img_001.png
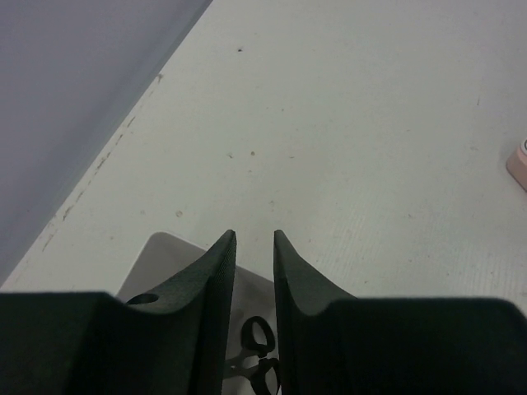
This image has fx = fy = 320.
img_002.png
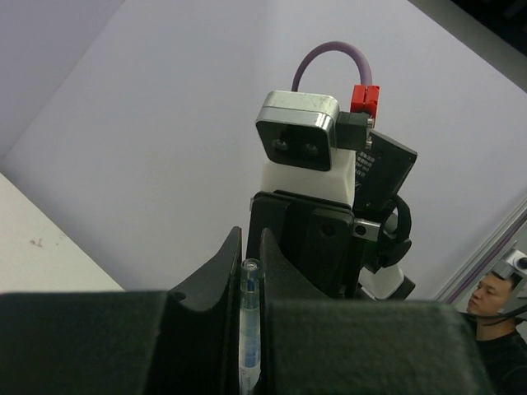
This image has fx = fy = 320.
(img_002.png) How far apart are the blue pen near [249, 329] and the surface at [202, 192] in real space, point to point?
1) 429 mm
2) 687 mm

2) 687 mm

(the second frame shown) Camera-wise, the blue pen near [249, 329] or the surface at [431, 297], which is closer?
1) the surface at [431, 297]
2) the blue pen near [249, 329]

2) the blue pen near [249, 329]

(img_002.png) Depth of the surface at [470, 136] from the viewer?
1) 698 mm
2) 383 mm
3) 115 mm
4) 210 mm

1) 698 mm

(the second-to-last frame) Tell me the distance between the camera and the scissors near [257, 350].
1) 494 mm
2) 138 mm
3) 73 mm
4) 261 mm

4) 261 mm

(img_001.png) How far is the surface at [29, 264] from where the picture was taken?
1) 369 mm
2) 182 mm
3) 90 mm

1) 369 mm

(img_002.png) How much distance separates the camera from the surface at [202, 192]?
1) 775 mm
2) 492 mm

1) 775 mm

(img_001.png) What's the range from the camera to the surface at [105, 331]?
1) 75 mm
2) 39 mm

2) 39 mm

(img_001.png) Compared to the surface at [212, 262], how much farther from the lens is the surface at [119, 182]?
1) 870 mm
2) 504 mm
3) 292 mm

3) 292 mm

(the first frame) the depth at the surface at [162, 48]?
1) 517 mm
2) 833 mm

1) 517 mm

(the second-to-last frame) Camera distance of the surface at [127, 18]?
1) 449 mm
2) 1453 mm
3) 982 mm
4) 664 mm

1) 449 mm

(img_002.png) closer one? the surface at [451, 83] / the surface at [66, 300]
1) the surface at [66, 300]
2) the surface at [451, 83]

1) the surface at [66, 300]

